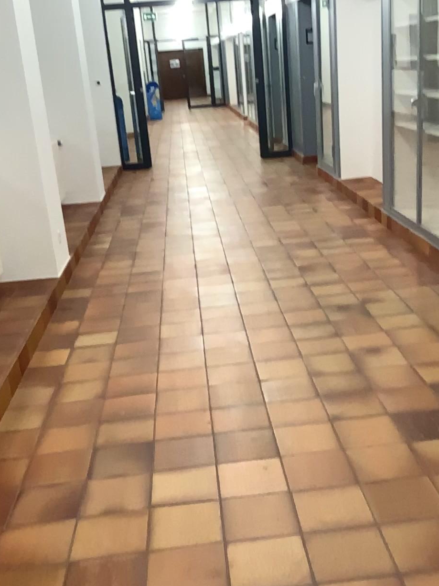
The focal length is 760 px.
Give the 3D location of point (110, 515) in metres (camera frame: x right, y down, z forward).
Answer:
(-0.38, 0.77, 2.64)

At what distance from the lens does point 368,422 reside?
10.3ft

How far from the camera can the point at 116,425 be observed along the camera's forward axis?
333 cm

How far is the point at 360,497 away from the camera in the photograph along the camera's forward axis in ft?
8.54

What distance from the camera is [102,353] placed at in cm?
419

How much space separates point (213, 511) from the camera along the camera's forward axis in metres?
2.61

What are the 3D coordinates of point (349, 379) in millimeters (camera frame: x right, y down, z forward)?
(617, 408, 3584)

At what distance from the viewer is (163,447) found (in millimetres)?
3096

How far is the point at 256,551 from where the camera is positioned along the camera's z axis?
2371 mm

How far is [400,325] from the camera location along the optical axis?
4.21 meters

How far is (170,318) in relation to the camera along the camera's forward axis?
184 inches
